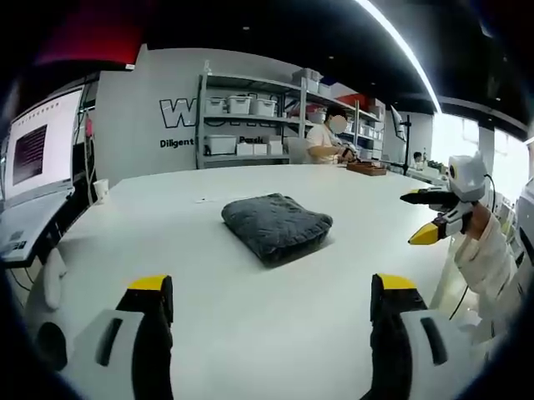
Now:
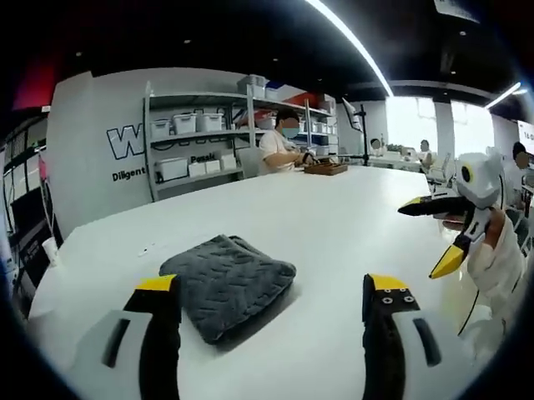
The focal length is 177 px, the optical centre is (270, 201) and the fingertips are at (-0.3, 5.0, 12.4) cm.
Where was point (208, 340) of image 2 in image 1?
[260, 254]
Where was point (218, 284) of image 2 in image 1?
[275, 219]
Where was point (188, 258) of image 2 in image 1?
[251, 202]
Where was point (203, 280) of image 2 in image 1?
[264, 214]
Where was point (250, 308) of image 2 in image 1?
[299, 236]
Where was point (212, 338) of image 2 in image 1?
[266, 251]
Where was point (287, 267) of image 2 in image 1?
[327, 217]
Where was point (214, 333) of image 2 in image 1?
[270, 247]
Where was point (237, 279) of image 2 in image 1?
[289, 218]
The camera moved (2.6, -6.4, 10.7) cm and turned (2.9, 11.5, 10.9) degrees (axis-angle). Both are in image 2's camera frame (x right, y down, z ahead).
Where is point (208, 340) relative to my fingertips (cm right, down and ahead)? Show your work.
In image 1: (260, 254)
Lens distortion: too large to triangulate
Depth ≈ 15.0 cm
Right of the camera ≈ -7.3 cm
Down from the camera ≈ 16.3 cm
Offset = (right, down, depth) − fingertips = (-7.3, 16.3, 15.0) − (-0.3, 5.0, 12.4) = (-7.0, 11.3, 2.6) cm
Is that point where the fingertips would close? no
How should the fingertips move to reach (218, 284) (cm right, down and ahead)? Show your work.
In image 1: (275, 219)
Lens distortion: too large to triangulate
Depth ≈ 22.5 cm
Right of the camera ≈ -7.5 cm
Down from the camera ≈ 11.8 cm
Offset = (right, down, depth) − fingertips = (-7.5, 11.8, 22.5) − (-0.3, 5.0, 12.4) = (-7.2, 6.8, 10.1) cm
Is that point where the fingertips would close? no
